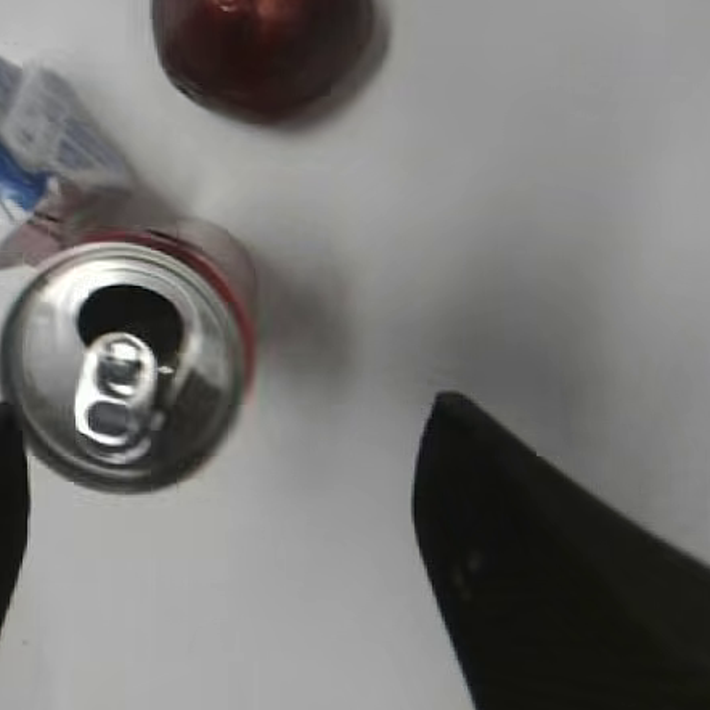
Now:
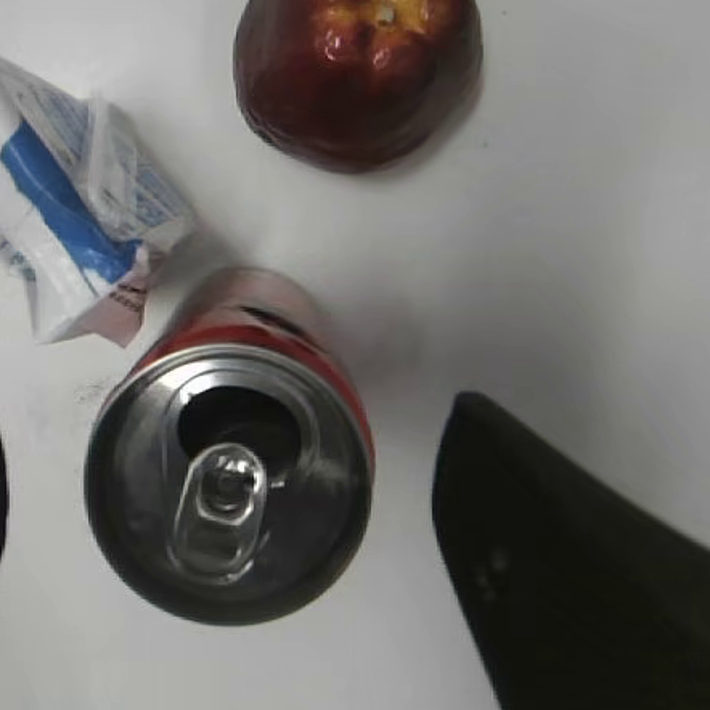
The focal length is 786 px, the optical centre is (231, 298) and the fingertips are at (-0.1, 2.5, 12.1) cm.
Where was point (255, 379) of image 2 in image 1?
[146, 278]
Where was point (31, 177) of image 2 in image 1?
out of view
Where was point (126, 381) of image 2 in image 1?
[30, 279]
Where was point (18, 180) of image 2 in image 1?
out of view
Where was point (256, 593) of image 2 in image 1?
[151, 470]
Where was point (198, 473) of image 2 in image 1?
[93, 358]
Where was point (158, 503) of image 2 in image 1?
[60, 386]
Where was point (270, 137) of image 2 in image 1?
[189, 91]
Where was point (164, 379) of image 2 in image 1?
[64, 277]
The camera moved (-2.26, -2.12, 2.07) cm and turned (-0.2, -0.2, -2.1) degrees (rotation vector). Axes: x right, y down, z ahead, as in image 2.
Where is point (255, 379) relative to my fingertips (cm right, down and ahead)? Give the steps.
Same point in image 1: (146, 278)
Lens distortion: small
Without the rotation = (146, 278) rotated by (0.2, 0.2, 2.1) degrees = (150, 272)
Disparity in y = 272 - 379 = -107 px
Pixels from centre = 272 - 298 = -26 px
Depth = (focal length * move down - pixels from centre * move ahead) / disparity = (786 * (-2.12) - (-26) * 2.07) / (-107) = (-1666.32 - (-53.82)) / (-107) = -1612.5 / (-107) = 15.1 cm
Right of the camera = (x - centre x) * depth / focal length = (255 - 231) * 15.1 / 786 = 0.5 cm
Down from the camera = (y - centre y) * depth / focal length = (379 - 298) * 15.1 / 786 = 1.6 cm
From the fingertips = (right, down, depth) - fingertips = (0.5, 1.6, 15.1) - (-0.1, 2.5, 12.1) = (0.6, -0.9, 3.0) cm
Between the fingers? no
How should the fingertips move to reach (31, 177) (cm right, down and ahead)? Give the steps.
Same point in image 1: out of view, so can't triangulate
Estimated depth ≈ 17.6 cm
Right of the camera = (x - centre x) * depth / focal length = (31 - 231) * 17.6 / 786 = -4.5 cm
Down from the camera = (y - centre y) * depth / focal length = (177 - 298) * 17.6 / 786 = -2.7 cm
From the fingertips = (right, down, depth) - fingertips = (-4.5, -2.7, 17.6) - (-0.1, 2.5, 12.1) = (-4.4, -5.2, 5.5) cm
Between the fingers? no
